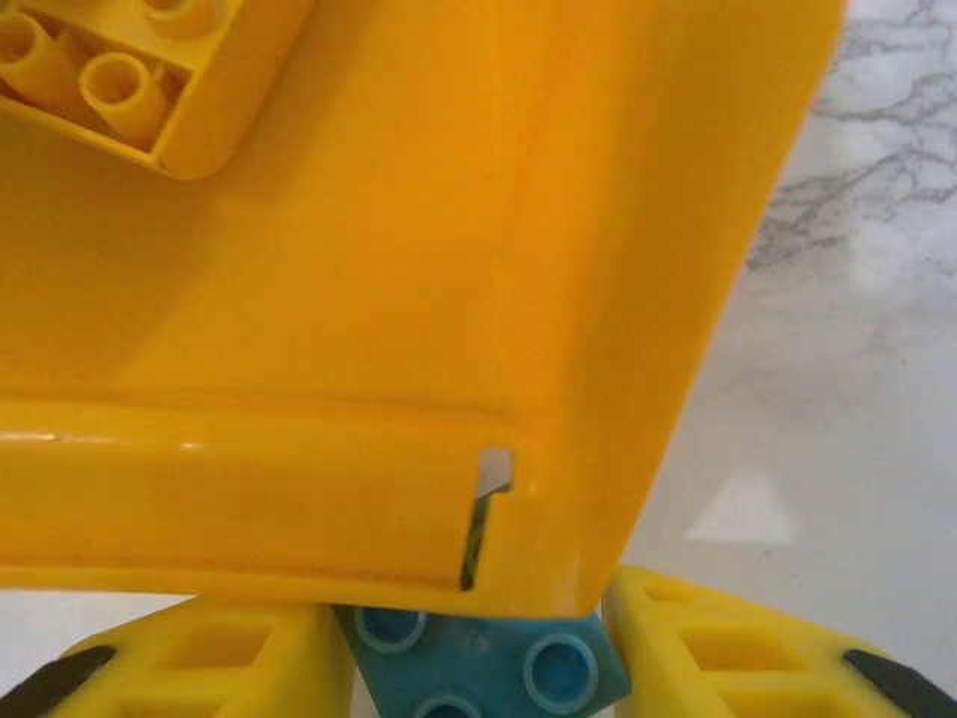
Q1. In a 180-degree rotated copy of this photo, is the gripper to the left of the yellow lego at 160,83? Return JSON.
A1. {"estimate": "yes"}

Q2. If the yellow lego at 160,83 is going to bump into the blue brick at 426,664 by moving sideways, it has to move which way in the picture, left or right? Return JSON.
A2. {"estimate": "right"}

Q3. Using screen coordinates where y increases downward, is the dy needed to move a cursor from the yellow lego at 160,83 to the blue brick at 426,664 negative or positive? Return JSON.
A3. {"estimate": "positive"}

